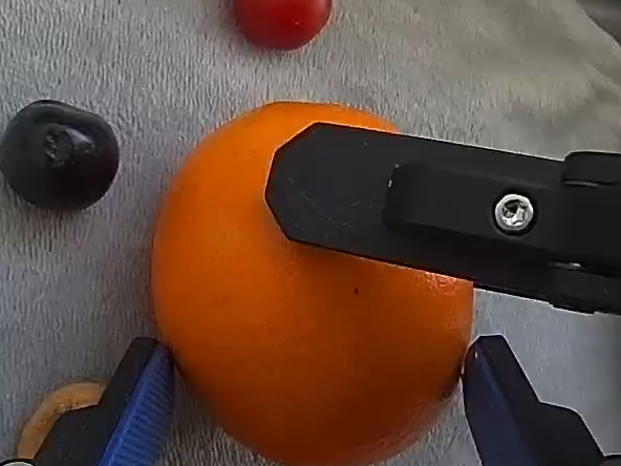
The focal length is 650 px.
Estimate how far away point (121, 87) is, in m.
0.14
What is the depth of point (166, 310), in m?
0.11
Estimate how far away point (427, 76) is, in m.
0.20
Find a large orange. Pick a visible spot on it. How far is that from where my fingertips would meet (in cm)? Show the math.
Where the fingertips would meet: pixel (322, 351), depth: about 13.1 cm
Large orange: pixel (325, 359), depth: about 10.1 cm
Ahead = object depth - fingertip depth = 10.1 - 13.1 = -3.0 cm
Right of the fingertips: about 0.1 cm
Down from the fingertips: about -0.6 cm
Total distance = sqrt(ahead^2 + right^2 + down^2) = sqrt((-3.0)^2 + 0.1^2 + (-0.6)^2) = 3.1 cm
